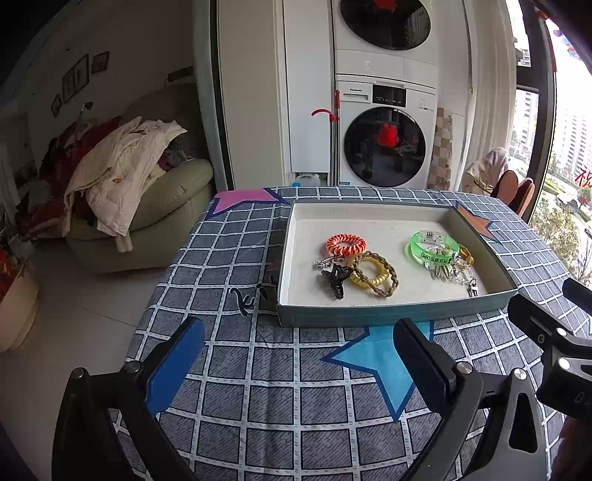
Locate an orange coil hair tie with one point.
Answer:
[346,243]

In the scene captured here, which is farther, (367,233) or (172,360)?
(367,233)

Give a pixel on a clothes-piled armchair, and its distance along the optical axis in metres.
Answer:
[141,192], 0.763 metres

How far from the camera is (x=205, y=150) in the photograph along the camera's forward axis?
41.38 inches

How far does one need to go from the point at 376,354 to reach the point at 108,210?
1007mm

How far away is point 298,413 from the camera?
14.9 centimetres

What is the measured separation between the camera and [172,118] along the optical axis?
999 millimetres

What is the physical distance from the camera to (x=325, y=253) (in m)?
0.30

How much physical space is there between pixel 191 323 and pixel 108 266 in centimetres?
124.6

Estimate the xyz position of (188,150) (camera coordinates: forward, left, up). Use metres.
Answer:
(1.039, 0.593, 0.551)

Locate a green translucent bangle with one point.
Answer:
[434,250]

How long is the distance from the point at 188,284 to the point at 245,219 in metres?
0.17

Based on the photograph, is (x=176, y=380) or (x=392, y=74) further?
(x=392, y=74)

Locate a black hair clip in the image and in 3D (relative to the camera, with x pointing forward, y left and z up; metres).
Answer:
(335, 280), at (0.243, -0.039, -0.029)

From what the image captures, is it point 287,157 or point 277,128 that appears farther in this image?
point 287,157

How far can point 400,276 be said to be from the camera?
259 mm

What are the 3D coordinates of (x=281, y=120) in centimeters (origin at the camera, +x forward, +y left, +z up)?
(89.9, 7.6, 59.4)

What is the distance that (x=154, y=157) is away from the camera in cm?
81.3

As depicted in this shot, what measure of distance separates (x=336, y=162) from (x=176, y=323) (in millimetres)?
1096

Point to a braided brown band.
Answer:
[374, 273]

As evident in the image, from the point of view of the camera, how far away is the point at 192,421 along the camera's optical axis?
0.458 feet

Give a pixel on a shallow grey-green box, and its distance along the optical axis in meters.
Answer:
(392, 313), 0.196 meters

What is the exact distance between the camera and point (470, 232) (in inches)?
11.40
